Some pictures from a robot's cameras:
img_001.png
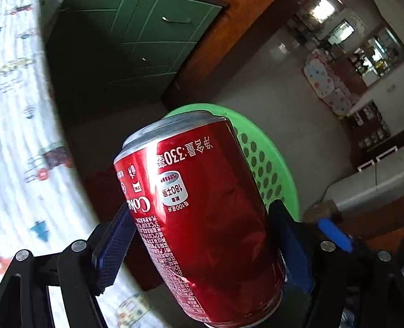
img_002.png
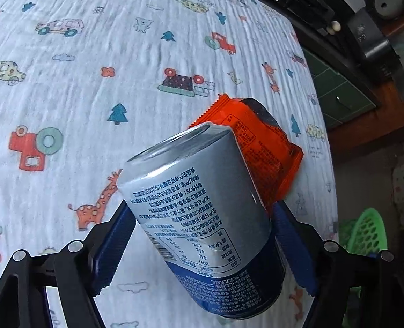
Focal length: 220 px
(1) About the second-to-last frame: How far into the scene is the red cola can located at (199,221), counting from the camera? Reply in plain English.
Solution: From where the picture was taken, the red cola can located at (199,221) is about 9 cm away.
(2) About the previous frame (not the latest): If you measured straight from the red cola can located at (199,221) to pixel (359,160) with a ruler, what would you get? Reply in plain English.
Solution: Measured point to point, the red cola can located at (199,221) and pixel (359,160) are 395 cm apart.
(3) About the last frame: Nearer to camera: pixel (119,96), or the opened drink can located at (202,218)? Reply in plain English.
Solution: Of pixel (119,96) and the opened drink can located at (202,218), the lower depth value goes to the opened drink can located at (202,218).
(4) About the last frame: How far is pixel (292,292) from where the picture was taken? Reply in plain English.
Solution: Measured from the camera, pixel (292,292) is 19 cm away.
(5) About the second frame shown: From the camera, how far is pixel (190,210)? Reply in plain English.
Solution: The estimated depth of pixel (190,210) from the camera is 8 cm.
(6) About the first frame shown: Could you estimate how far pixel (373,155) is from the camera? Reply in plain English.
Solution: Along the camera's viewing axis, pixel (373,155) is 303 cm out.
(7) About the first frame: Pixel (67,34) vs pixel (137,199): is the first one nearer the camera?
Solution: nope
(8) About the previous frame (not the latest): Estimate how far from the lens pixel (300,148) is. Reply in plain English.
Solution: The estimated depth of pixel (300,148) from the camera is 201 cm.
